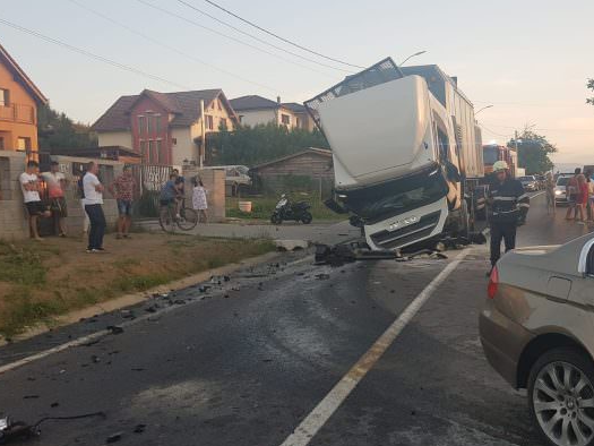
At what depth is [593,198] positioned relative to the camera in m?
24.7

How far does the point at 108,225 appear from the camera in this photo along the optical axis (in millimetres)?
18910

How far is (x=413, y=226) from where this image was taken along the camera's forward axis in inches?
565

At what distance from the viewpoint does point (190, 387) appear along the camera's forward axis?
6118 mm

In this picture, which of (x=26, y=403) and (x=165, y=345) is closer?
(x=26, y=403)

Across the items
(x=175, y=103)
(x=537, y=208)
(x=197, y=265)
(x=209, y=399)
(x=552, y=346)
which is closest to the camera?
(x=552, y=346)

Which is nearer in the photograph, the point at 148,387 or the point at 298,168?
the point at 148,387

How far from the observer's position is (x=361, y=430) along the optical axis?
4784mm

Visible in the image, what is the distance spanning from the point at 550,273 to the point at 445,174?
1019 centimetres

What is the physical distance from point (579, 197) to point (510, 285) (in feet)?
67.9

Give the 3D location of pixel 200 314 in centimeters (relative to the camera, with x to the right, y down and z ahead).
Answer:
(-134, 128, 986)

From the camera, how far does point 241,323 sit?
8.98 m

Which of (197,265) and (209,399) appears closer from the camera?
(209,399)

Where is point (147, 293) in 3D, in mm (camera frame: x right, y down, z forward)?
(-2532, 1212, 12042)

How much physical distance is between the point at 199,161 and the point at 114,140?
35.2ft

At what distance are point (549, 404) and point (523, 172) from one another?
5824cm

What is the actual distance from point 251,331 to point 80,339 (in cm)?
206

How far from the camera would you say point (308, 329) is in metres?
8.35

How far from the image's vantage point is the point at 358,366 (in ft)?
21.3

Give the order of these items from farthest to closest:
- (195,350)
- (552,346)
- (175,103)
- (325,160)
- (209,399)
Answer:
(175,103) → (325,160) → (195,350) → (209,399) → (552,346)

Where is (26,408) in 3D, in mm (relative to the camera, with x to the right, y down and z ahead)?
(-2199, 1513, 5794)

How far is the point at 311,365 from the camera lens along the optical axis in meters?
6.66

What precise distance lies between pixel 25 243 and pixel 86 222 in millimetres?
2882
